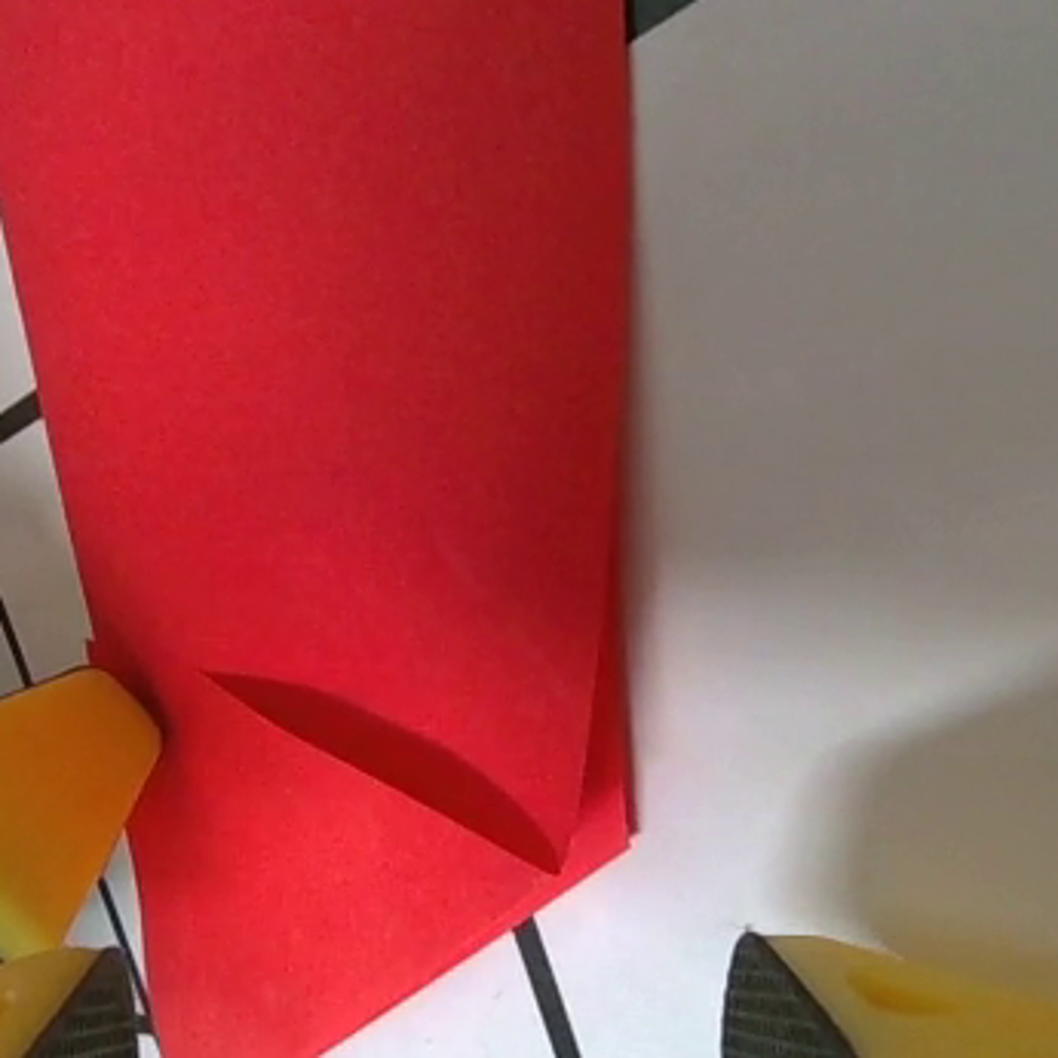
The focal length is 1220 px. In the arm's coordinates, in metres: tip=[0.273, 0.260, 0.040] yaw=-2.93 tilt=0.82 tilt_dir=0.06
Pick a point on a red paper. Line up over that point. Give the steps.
Red paper: pixel (299, 69)
Where the gripper would land: (651, 853)
Offset right in the image ≈ -0.042 m
Offset up in the image ≈ 0.068 m
Image right, in the arm's axes = (cos(yaw), sin(yaw)) = (cos(-2.93), sin(-2.93)) = (-0.978, -0.210)
Image up, in the arm's axes = (-sin(yaw), cos(yaw)) = (0.210, -0.978)
Move = offset right × image right + offset up × image up = -0.042 × (-0.978, -0.210) + 0.068 × (0.210, -0.978) = (0.055, -0.058) m
Target = tip + move = (0.273, 0.260) + (0.055, -0.058) = (0.328, 0.202) m
Length of the move = √(0.055² + (-0.058)²) = 0.080 m
Lined up to begin with (within 0.02 m)? 0.080 ≥ 0.02, so no
